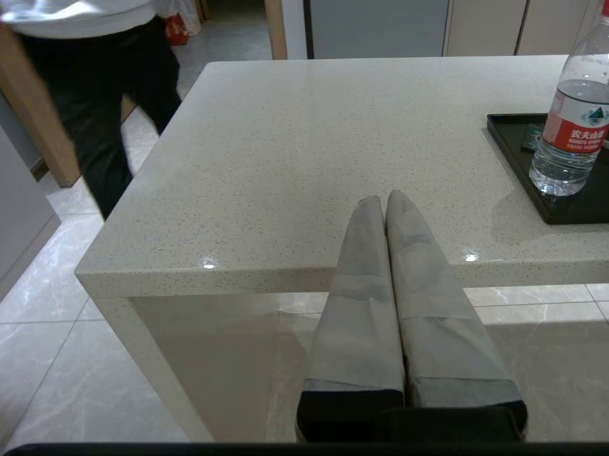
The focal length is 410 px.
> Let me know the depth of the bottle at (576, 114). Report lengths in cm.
Maybe 40.8 cm.
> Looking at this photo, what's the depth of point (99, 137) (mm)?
Approximately 1332 mm.
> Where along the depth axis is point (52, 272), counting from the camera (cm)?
Depth: 179.2 cm.
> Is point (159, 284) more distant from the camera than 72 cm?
no
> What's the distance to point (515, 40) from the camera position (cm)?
199.0 cm from the camera.
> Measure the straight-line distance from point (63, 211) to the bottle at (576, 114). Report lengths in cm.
Somewhere around 220.5 cm.
